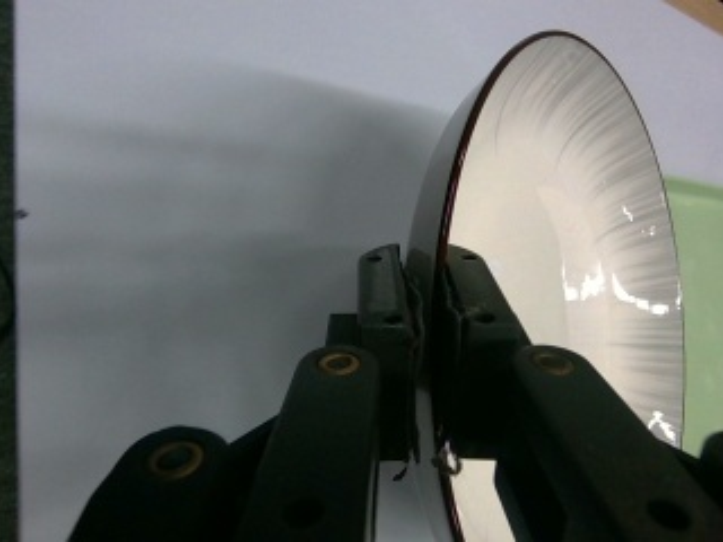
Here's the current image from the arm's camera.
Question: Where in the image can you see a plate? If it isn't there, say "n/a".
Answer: <570, 224>

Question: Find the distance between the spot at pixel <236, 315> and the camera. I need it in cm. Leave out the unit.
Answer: 17.0

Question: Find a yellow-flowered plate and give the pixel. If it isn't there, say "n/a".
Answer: n/a

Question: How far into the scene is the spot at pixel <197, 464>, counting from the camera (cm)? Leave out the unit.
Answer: 5.7

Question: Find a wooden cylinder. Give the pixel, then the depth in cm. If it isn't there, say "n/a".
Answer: n/a

